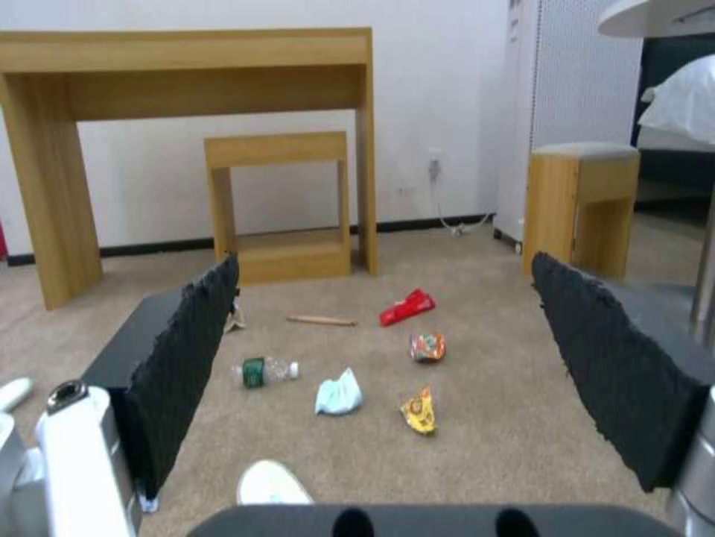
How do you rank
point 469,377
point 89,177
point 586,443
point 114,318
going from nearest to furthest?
1. point 586,443
2. point 469,377
3. point 114,318
4. point 89,177

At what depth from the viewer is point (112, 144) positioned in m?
1.96

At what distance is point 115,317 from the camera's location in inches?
53.76

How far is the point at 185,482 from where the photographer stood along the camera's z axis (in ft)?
2.32

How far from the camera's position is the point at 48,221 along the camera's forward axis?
56.50 inches

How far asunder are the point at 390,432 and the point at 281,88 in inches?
54.52

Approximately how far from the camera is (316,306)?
1384 millimetres

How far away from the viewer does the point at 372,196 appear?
1.56 m

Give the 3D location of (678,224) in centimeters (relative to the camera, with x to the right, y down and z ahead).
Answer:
(198.7, -18.8, 222.0)

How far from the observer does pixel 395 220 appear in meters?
2.28

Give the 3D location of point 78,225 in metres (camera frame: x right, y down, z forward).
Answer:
(-1.289, -0.136, 1.631)

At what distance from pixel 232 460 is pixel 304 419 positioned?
6.78 inches

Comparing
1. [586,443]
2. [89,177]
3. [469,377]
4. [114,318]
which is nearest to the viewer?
[586,443]

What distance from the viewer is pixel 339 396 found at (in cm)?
87.1

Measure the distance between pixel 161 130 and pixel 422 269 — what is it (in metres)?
1.54

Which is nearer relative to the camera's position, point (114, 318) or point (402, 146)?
point (114, 318)

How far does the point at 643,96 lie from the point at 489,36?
3.663 ft

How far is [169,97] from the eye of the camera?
1.68 meters

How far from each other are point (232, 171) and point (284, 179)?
0.968ft

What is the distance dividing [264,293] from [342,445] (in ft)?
2.73

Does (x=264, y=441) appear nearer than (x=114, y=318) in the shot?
Yes

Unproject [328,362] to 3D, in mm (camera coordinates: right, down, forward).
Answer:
(-92, 214, 1053)
